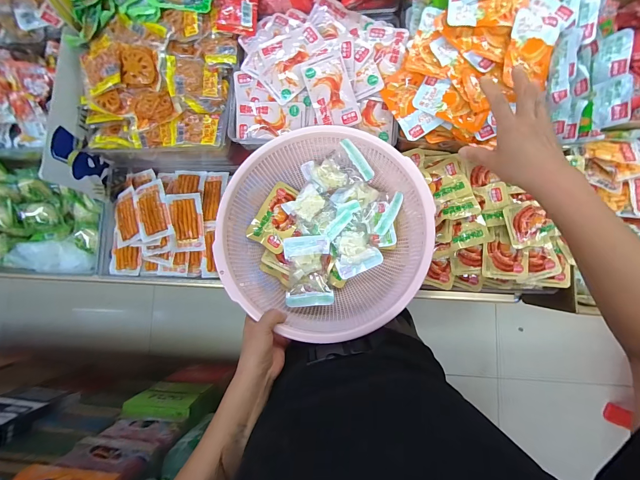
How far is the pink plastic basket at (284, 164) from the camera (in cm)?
48.5
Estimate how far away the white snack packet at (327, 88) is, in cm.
52.2
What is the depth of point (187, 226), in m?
0.627
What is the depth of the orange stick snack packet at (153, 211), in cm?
63.0
